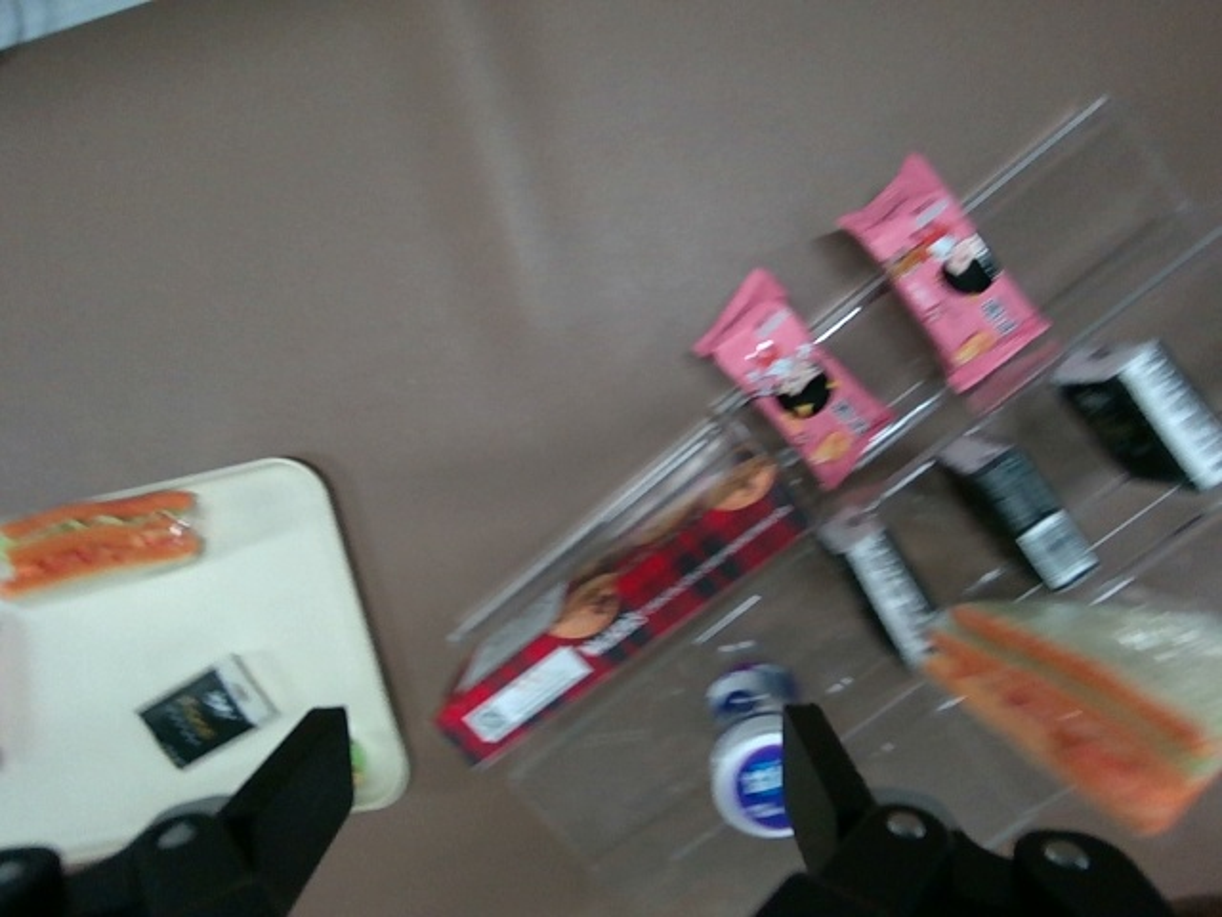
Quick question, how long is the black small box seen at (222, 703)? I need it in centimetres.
~7.4 centimeters

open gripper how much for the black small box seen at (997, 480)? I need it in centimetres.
~3.3 centimeters

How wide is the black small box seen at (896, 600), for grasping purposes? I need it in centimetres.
~2.5 centimeters

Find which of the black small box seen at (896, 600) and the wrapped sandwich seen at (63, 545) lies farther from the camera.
the wrapped sandwich

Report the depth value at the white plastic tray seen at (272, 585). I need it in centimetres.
~52.1 centimeters

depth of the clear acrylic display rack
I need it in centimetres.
~45.3 centimeters

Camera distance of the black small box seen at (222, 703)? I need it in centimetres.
~50.6 centimeters

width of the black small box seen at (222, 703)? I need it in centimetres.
~5.0 centimeters

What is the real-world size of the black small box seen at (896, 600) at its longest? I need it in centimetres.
~7.7 centimeters

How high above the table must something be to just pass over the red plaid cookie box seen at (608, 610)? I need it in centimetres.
~11.3 centimeters

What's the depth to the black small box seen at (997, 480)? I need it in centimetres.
~33.8 centimeters

